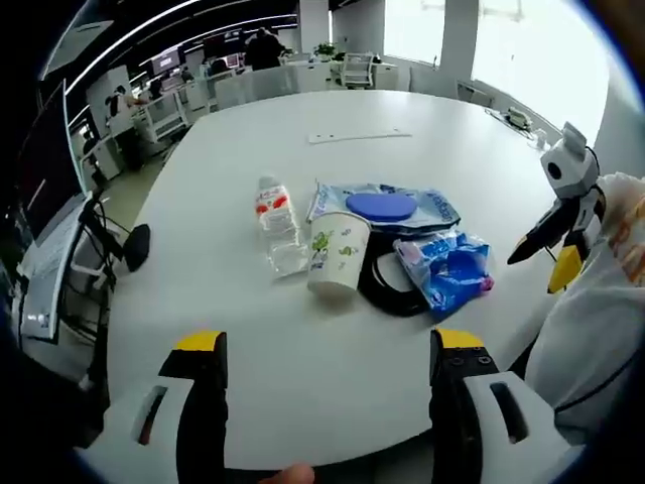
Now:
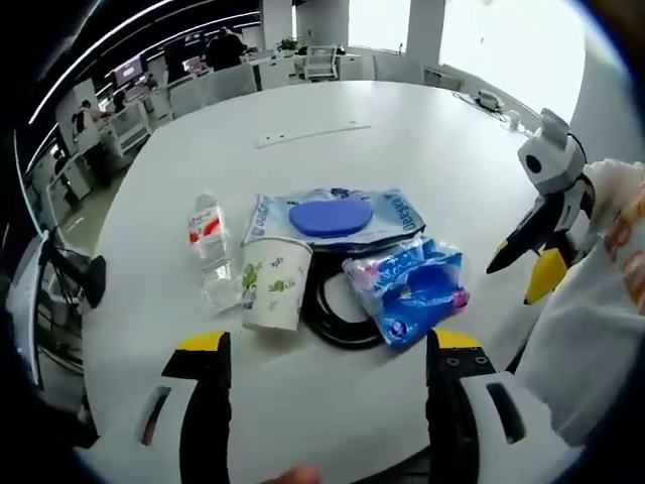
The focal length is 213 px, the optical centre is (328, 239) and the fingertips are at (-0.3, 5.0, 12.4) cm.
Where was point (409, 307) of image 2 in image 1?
[446, 283]
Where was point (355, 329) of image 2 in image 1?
[401, 298]
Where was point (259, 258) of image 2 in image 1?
[330, 227]
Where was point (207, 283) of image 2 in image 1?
[275, 248]
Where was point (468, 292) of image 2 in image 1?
[492, 279]
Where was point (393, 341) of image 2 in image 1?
[435, 306]
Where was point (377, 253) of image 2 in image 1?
[420, 239]
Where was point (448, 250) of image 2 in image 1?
[477, 242]
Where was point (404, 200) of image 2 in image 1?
[443, 198]
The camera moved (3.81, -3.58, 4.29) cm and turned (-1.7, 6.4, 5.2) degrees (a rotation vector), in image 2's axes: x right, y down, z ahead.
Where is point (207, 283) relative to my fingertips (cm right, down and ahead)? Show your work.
Same point in image 1: (275, 248)
Lens distortion: too large to triangulate
Estimated depth ≈ 19.5 cm
Right of the camera ≈ -12.9 cm
Down from the camera ≈ 4.7 cm
From the fingertips = (right, down, depth) - fingertips = (-12.9, 4.7, 19.5) - (-0.3, 5.0, 12.4) = (-12.6, -0.3, 7.1) cm
Would closing now pinch that exact spot? no
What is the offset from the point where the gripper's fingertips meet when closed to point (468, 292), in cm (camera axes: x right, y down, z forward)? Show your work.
Same point in image 1: (492, 279)
Lens distortion: too large to triangulate
Estimated depth ≈ 21.5 cm
Right of the camera ≈ 17.1 cm
Down from the camera ≈ 6.5 cm
From the fingertips = (right, down, depth) - fingertips = (17.1, 6.5, 21.5) - (-0.3, 5.0, 12.4) = (17.4, 1.5, 9.1) cm
Would closing now pinch that exact spot? no
